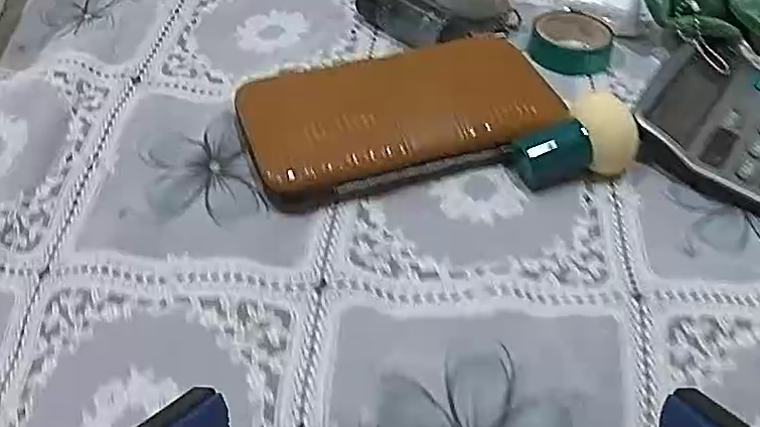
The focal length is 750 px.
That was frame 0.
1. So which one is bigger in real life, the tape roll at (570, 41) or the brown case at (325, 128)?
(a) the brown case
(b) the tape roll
(a) the brown case
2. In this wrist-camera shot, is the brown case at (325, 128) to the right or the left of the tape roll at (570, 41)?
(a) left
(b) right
(a) left
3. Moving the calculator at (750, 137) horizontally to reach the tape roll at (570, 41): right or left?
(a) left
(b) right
(a) left
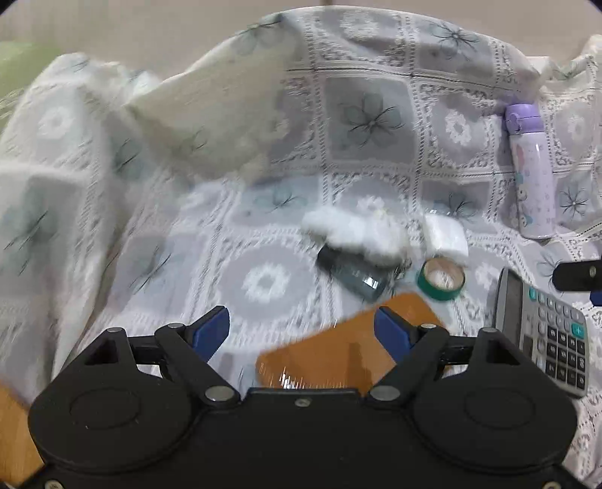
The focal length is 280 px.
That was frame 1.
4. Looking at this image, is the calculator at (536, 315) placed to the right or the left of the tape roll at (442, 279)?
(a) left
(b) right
(b) right
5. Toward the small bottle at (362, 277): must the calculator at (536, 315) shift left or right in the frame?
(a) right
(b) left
(b) left
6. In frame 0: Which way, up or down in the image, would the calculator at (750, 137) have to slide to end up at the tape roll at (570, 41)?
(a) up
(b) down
(a) up
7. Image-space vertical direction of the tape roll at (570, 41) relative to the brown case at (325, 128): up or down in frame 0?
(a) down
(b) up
(b) up
